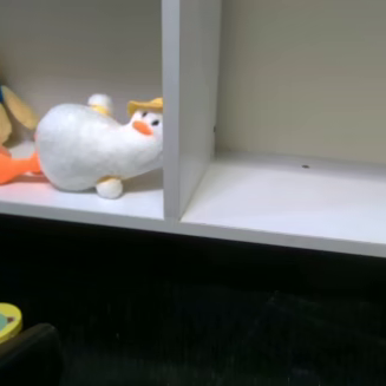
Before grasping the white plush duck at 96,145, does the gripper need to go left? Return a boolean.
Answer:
true
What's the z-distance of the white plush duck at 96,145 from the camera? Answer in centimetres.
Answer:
approx. 31 centimetres
